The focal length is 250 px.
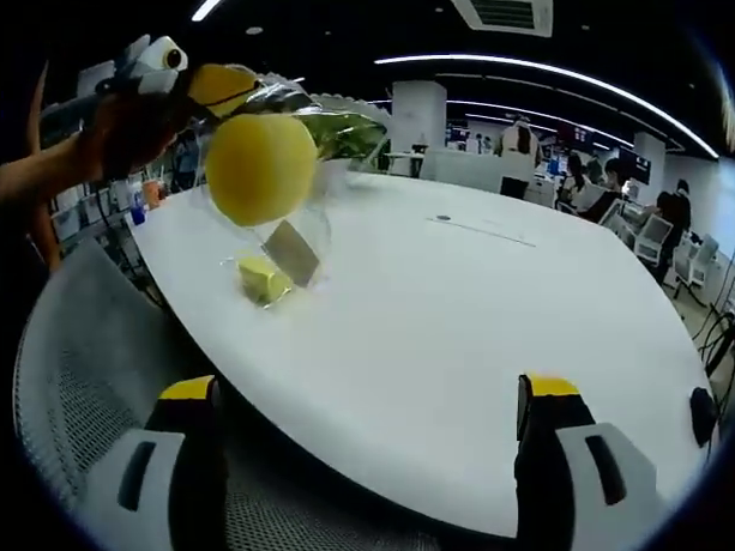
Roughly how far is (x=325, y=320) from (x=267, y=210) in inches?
7.12

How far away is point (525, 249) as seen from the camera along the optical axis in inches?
18.51

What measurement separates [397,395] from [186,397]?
0.567 feet

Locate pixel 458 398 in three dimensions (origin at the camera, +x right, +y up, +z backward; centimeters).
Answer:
(8.1, -11.0, -19.6)

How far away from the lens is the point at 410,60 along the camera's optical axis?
3.023 metres

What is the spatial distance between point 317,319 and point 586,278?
50.7 cm

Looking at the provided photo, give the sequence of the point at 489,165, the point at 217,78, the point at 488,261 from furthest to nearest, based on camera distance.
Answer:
the point at 489,165 → the point at 488,261 → the point at 217,78

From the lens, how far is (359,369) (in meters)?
0.229

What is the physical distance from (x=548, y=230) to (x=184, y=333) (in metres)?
0.869

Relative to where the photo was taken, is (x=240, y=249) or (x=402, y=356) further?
(x=240, y=249)

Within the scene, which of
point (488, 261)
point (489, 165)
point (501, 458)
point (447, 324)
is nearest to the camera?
point (501, 458)

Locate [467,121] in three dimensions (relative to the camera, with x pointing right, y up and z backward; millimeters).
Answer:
(2324, 3594, -4779)

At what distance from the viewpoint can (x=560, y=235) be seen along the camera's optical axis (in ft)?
1.868

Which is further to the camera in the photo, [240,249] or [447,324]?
[240,249]

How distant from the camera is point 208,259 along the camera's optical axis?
42.7cm

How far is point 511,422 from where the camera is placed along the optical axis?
0.166 meters

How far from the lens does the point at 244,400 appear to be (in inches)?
7.63

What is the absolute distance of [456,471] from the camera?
0.449 ft

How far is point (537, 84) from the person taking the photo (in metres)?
2.872

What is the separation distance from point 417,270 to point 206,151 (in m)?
0.332

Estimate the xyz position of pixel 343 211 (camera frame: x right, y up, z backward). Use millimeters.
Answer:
(-65, 172, -662)

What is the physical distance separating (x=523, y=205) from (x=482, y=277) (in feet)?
2.265

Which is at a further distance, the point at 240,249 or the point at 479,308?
the point at 240,249
